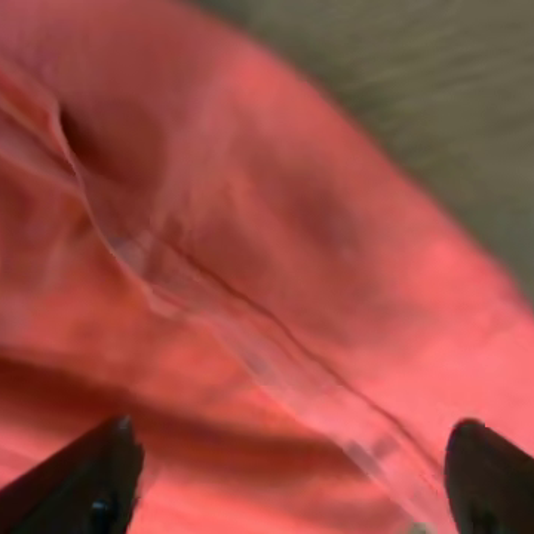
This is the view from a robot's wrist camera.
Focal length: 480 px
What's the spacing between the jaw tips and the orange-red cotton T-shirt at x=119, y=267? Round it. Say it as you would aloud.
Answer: five inches
